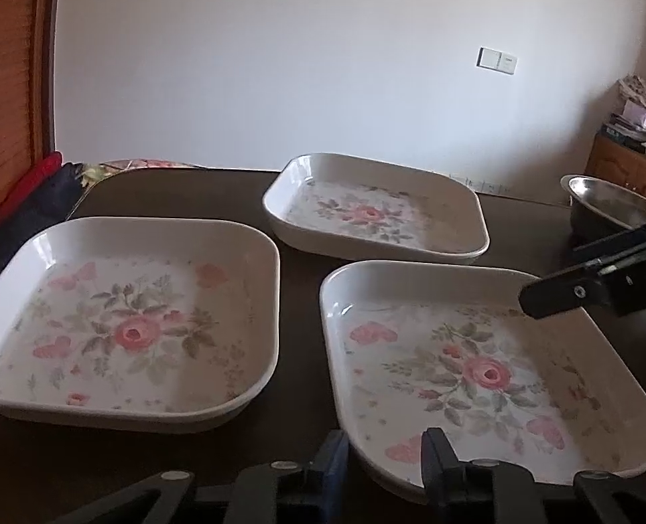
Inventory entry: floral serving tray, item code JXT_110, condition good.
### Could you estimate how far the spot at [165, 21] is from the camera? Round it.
172 cm

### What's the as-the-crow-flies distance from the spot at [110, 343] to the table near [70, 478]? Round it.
7 cm

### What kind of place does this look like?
A room inside a home

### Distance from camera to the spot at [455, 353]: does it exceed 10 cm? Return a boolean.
true

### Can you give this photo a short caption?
Floral trays on a dark table

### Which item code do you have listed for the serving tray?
JXT_110

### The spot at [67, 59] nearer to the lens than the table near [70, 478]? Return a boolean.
false

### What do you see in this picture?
Three white dishes with pink rose patterns sit on a dark table, with black gripper parts in the foreground and a metal bowl off to the right.

